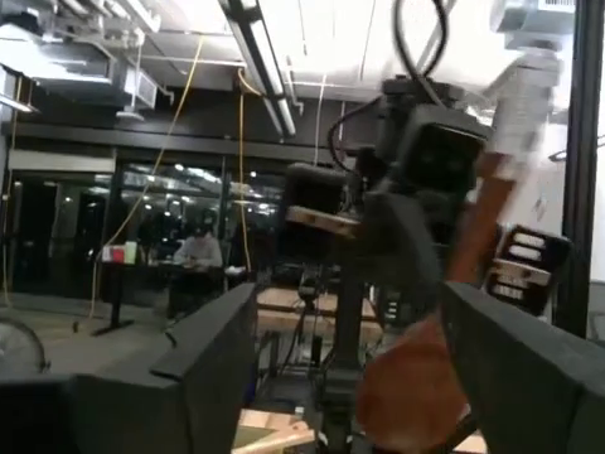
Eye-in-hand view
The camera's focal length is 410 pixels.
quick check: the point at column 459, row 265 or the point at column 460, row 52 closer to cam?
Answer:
point at column 459, row 265
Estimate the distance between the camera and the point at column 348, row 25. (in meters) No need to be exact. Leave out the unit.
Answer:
3.3
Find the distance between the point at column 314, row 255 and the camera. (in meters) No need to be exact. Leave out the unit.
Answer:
0.3
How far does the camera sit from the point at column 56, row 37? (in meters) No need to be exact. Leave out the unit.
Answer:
3.7
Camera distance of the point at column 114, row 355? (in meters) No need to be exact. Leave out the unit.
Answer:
3.4
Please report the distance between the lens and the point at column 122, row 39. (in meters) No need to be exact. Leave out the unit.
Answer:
3.9
